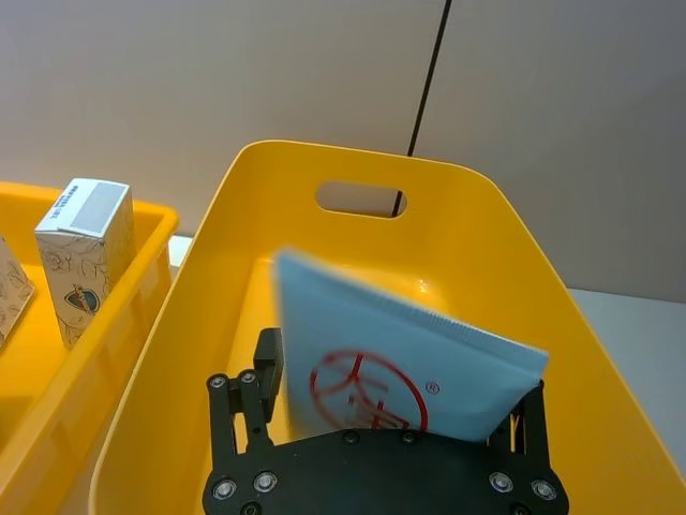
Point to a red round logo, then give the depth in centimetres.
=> 370,392, 12.7 centimetres
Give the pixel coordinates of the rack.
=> Not visible.
